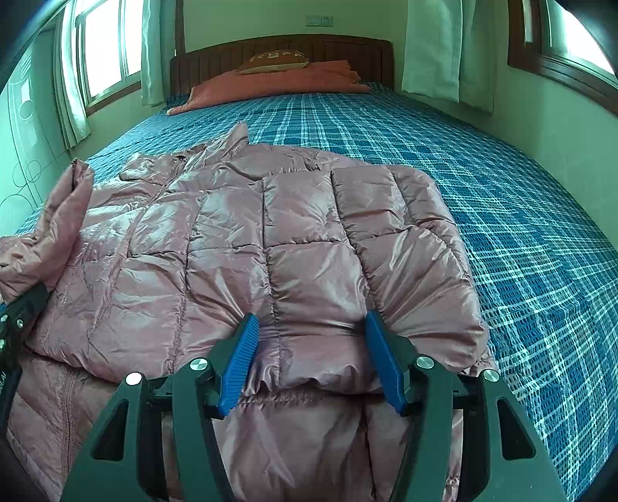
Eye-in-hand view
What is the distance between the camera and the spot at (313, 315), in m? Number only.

0.110

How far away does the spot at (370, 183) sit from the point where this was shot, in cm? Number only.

18.2

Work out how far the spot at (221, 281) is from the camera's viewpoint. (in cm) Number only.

12.3

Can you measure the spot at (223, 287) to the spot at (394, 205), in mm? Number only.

128

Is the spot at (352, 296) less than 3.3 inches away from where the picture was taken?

No

